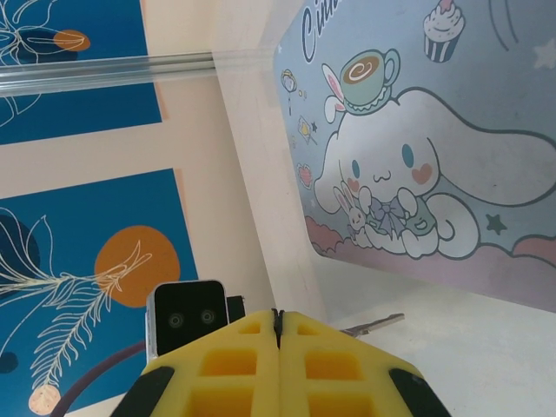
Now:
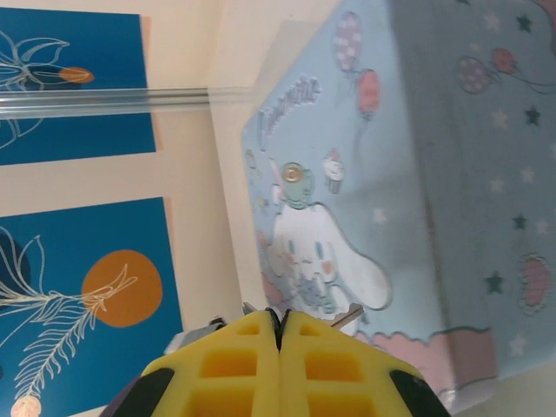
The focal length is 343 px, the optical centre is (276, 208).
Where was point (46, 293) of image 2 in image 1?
[57, 275]
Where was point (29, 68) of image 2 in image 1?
[21, 33]
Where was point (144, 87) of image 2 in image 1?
[145, 54]
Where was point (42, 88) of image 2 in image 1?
[37, 59]
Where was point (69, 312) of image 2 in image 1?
[83, 294]
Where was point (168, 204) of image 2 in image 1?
[179, 175]
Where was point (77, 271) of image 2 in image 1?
[88, 250]
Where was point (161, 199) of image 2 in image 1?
[171, 170]
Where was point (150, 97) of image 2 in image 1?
[152, 65]
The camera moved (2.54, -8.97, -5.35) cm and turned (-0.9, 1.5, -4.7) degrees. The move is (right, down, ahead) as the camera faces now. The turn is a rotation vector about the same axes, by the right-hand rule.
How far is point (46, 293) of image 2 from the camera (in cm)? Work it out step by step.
In image 1: (57, 275)
Lens distortion: small
Without the rotation = (57, 275) rotated by (0.9, -1.5, 4.7) degrees = (40, 252)
Parallax in y = 252 − 293 = -41 px
Pixels from centre = 252 − 208 = 44 px
Depth = (focal length × move down − pixels from centre × move ahead) ÷ parallax = (343 × (-8.97) − 44 × (-5.35)) ÷ (-41) = (-3076.71 − (-235.4)) ÷ (-41) = -2841.31 ÷ (-41) = 69.3 cm
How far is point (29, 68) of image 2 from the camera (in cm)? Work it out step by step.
In image 1: (21, 33)
Lens distortion: small
Without the rotation = (21, 33) rotated by (0.9, -1.5, 4.7) degrees = (20, 1)
Parallax in y = 1 − 68 = -67 px
Pixels from centre = 1 − 208 = -207 px
Depth = (focal length × move down − pixels from centre × move ahead) ÷ parallax = (343 × (-8.97) − (-207) × (-5.35)) ÷ (-67) = (-3076.71 − 1107.45) ÷ (-67) = -4184.16 ÷ (-67) = 62.5 cm
